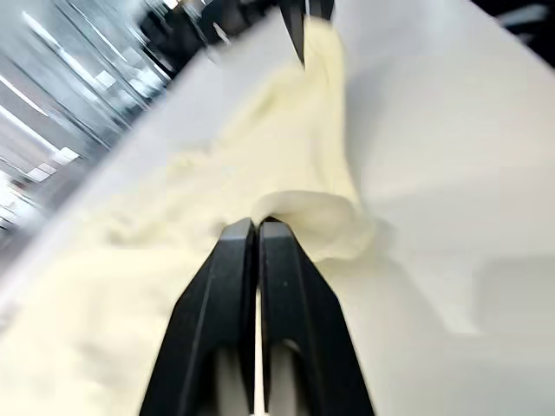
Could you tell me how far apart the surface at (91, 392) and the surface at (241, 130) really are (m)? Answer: 0.272m.
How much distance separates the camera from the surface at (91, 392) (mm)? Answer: 185mm.
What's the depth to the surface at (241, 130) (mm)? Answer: 306mm.
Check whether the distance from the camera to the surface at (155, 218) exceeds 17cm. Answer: Yes.
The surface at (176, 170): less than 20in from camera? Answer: Yes.
